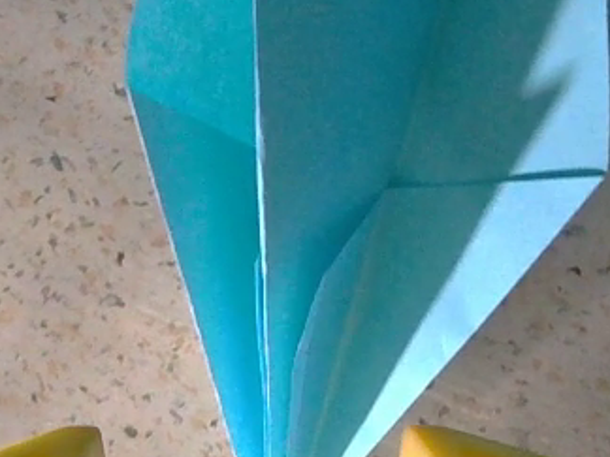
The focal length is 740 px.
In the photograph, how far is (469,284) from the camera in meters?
0.146

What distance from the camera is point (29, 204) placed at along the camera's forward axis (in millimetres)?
188

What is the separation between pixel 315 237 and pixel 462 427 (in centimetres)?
6.2

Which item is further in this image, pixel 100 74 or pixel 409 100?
pixel 100 74

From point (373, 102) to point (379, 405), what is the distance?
6.1 cm

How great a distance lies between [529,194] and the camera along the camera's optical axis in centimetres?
14.2

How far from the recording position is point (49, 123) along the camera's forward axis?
181 mm

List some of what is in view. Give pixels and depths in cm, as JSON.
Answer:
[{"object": "paper plane", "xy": [388, 110], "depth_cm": 14.1}]

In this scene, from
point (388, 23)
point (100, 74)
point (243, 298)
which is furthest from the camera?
point (100, 74)

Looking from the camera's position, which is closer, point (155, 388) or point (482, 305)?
point (482, 305)

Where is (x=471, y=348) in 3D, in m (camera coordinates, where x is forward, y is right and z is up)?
(0.165, 0.036, -0.026)

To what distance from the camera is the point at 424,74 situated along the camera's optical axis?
144 millimetres

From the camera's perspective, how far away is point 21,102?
7.16 inches

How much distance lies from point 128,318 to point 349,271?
0.068 metres

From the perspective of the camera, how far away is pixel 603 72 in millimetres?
135

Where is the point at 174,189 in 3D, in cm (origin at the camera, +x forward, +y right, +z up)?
(16.0, -2.9, 0.9)

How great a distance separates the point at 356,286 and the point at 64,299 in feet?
0.279

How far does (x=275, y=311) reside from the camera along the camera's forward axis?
0.450 ft
